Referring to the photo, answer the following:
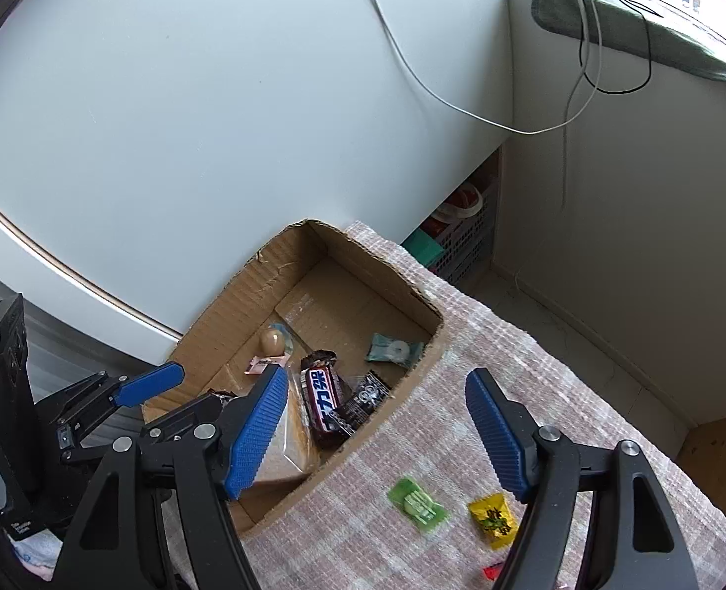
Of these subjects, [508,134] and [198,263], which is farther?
[508,134]

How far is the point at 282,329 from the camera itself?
28.2cm

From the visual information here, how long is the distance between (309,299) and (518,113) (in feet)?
1.641

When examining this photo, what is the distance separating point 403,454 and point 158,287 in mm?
251

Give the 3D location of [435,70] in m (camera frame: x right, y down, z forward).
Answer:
(0.084, -0.268, 0.285)

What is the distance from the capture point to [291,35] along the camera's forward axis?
0.172 metres

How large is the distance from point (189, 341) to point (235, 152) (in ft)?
0.577

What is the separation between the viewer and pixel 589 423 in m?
0.175

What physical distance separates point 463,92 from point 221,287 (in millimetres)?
393

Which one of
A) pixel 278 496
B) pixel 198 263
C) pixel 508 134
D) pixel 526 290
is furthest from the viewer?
pixel 526 290

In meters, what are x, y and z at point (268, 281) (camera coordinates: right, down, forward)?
(-0.092, -0.013, 0.288)

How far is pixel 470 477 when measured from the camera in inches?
7.48

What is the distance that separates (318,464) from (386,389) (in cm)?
8.0

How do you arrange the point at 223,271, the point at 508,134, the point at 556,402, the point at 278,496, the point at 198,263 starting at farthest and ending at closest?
the point at 508,134
the point at 223,271
the point at 198,263
the point at 278,496
the point at 556,402

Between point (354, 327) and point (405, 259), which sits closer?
point (354, 327)

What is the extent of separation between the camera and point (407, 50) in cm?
24.5

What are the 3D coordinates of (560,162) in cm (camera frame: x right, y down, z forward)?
(36.2, -24.5, 44.0)

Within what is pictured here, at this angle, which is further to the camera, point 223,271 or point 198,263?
point 223,271

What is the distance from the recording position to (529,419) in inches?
3.02

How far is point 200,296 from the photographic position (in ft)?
0.877

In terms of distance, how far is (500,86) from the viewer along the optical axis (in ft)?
1.238

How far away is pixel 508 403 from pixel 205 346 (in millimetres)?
274

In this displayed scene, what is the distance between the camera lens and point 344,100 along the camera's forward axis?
24.7 centimetres
